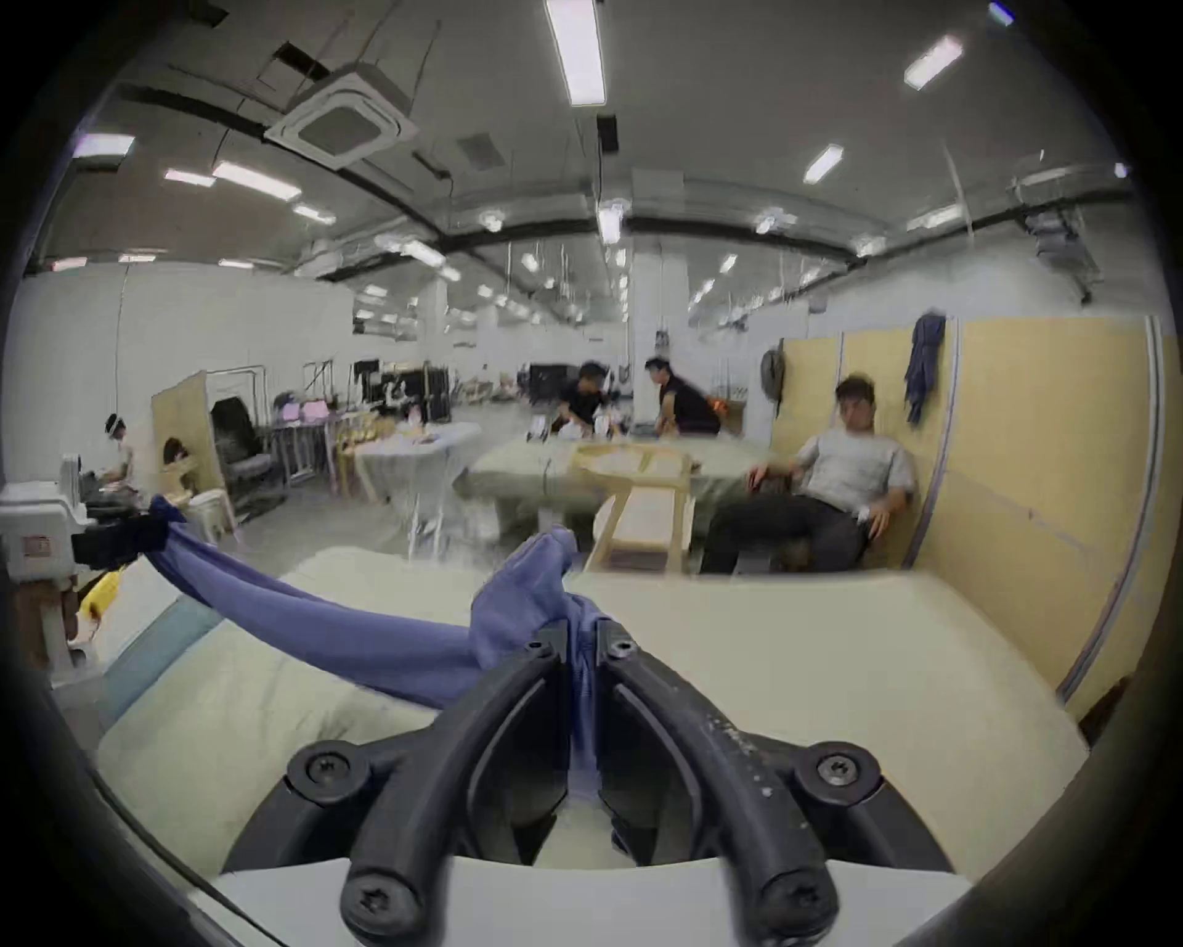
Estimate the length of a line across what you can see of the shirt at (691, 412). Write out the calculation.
Real span ≈ 53.4 cm
Edges: (669, 379), (704, 432)
Apparent span = √((704 - 669)² + (432 - 379)²) = 64 px
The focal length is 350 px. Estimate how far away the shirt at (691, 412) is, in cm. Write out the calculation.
Depth = focal length × real span / apparent span = 350 × 53.4 / 64 = 292.0 cm
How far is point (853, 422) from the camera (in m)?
1.302
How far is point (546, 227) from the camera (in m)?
4.969
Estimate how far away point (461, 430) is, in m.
1.830
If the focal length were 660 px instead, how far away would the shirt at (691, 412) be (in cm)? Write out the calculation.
Depth = focal length × real span / apparent span = 660 × 53.4 / 64 = 550.7 cm
